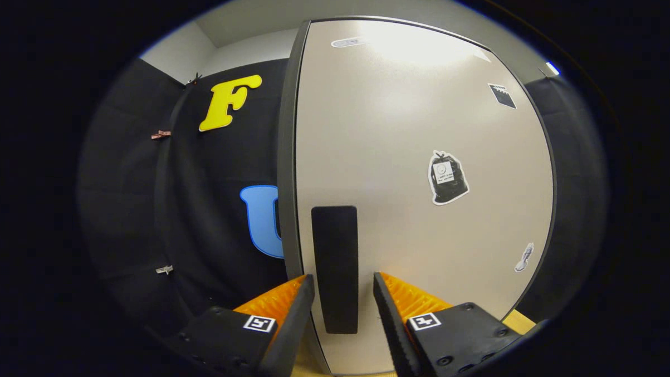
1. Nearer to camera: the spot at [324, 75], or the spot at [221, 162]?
The spot at [324, 75]
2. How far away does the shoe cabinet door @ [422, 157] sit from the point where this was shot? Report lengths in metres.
0.146 metres
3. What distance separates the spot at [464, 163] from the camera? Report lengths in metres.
0.144 metres
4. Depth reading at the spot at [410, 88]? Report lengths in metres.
0.150 metres
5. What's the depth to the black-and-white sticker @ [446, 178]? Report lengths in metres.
0.144 metres
